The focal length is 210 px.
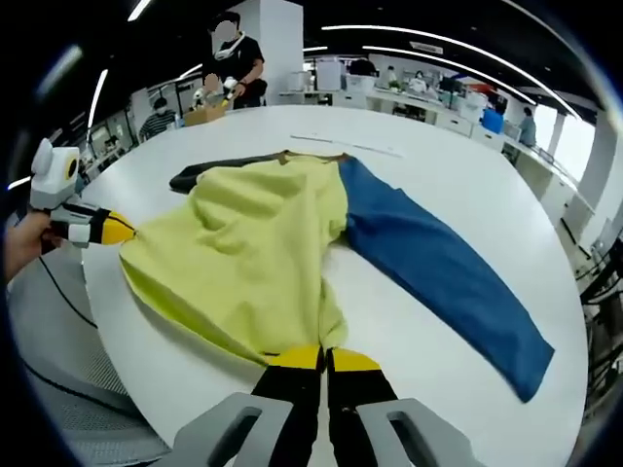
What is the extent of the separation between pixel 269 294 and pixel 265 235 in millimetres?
71

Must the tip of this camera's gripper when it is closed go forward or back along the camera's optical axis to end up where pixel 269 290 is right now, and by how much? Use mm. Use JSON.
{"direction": "forward", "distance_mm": 21}

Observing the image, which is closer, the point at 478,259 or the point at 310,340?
the point at 310,340

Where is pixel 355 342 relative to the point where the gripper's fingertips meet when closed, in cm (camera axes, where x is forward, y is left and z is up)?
(1.7, -1.5, -1.5)

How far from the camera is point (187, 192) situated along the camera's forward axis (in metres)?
0.310

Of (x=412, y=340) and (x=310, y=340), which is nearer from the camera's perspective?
(x=310, y=340)

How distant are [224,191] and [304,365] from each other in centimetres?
22.2

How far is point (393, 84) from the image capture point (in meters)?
3.587

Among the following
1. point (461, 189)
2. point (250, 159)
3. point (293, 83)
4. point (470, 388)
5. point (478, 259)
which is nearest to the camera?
point (470, 388)

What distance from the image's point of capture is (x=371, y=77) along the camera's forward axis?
1.723 meters

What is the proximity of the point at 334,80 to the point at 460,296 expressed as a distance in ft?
8.316

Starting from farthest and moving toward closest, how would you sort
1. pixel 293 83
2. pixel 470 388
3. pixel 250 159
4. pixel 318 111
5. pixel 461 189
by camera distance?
pixel 293 83 → pixel 318 111 → pixel 250 159 → pixel 461 189 → pixel 470 388

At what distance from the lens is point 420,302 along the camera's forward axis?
16.8 centimetres

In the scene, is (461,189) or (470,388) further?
(461,189)

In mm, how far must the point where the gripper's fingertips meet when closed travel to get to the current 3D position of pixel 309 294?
34

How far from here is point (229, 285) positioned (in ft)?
0.525

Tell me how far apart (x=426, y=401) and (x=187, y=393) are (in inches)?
7.19

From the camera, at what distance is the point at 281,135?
1.639 feet

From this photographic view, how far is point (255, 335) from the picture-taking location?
12.8 centimetres

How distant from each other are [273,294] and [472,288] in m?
0.193

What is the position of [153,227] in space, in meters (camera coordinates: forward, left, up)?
(0.191, 0.207, 0.030)

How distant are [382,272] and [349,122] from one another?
63.1 centimetres

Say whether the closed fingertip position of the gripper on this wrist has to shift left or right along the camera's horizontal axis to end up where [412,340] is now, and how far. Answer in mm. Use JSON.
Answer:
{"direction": "right", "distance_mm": 62}

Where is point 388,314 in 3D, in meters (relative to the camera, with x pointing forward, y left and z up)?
(0.161, -0.056, -0.053)

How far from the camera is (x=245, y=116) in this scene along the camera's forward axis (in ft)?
2.724

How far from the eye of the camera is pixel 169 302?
139 mm

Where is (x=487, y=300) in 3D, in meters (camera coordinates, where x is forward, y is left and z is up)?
(0.158, -0.170, -0.050)
